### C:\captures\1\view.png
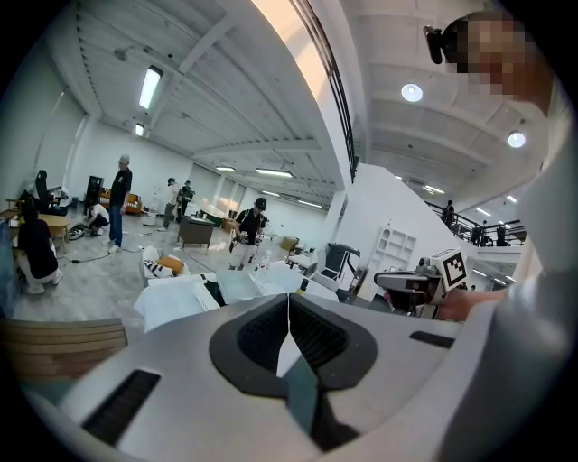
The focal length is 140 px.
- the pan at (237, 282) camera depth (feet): 2
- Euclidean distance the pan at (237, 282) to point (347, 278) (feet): 8
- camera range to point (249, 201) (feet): 20
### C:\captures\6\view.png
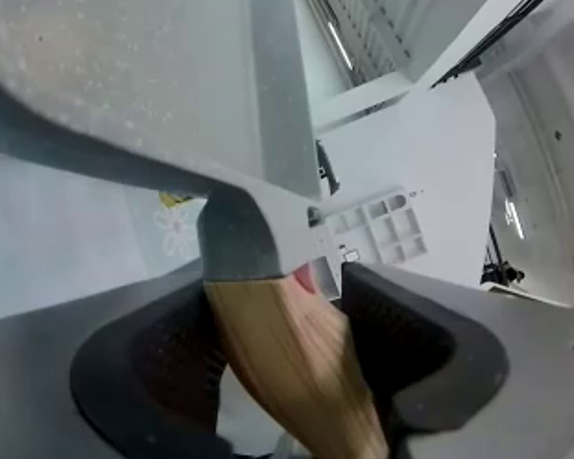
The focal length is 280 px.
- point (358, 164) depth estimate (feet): 13
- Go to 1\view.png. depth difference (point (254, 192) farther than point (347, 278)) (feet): 12
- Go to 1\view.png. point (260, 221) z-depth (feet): 7
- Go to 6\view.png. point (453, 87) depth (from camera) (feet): 11
